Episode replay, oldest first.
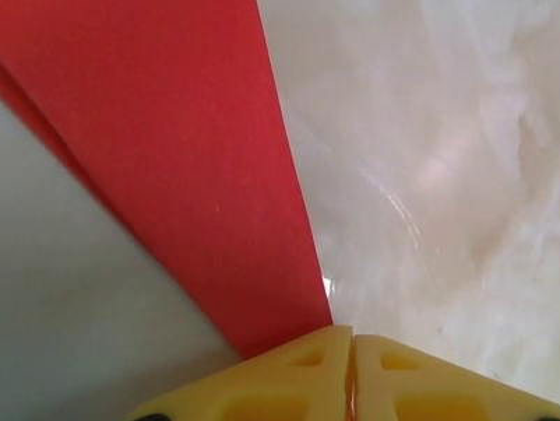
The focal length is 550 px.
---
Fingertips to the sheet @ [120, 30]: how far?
2.5 in, roughly.

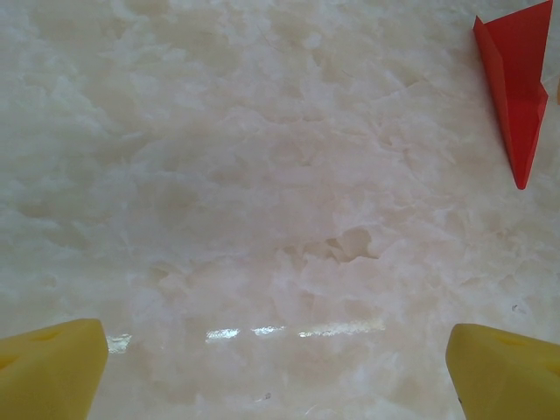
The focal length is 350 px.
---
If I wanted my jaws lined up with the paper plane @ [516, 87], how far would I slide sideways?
That's 9.8 in right.

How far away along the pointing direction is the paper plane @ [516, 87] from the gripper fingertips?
Roughly 12.2 in ahead of the tips.

